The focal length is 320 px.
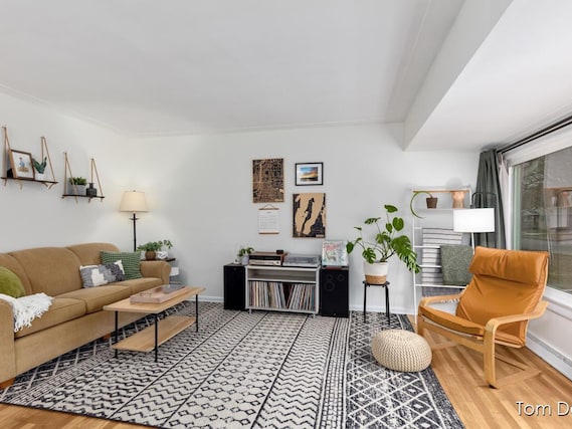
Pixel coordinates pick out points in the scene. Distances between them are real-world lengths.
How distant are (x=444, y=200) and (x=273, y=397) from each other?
3159 mm

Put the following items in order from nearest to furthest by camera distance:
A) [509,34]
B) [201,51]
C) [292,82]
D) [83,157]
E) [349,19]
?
1. [509,34]
2. [349,19]
3. [201,51]
4. [292,82]
5. [83,157]

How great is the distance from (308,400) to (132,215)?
13.1 feet

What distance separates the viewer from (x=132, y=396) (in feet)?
7.29

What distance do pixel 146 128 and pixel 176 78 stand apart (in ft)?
6.24

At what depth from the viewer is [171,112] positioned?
3883mm

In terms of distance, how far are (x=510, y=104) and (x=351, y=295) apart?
2.82 metres

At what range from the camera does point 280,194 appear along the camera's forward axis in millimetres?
4528

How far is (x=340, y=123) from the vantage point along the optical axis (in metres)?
4.21

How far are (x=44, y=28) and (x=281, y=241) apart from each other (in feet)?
10.8

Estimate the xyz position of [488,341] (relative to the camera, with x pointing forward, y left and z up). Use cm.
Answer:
(233, -148, -93)

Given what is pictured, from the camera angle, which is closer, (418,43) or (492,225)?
(418,43)

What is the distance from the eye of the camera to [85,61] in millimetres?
2638

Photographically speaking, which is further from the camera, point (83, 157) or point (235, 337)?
point (83, 157)

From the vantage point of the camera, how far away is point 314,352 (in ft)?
9.65

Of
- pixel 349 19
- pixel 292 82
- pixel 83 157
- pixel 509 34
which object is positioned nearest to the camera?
pixel 509 34

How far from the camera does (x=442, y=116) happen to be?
8.88 ft

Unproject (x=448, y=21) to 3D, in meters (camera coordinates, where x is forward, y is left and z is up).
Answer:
(2.04, -1.04, 1.23)

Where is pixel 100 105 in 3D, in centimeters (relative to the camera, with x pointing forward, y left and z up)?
(369, 213, 124)

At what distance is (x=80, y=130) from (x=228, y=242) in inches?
95.5

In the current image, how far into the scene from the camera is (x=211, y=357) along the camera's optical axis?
9.32 feet

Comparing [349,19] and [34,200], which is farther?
[34,200]

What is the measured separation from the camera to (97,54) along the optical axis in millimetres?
2519
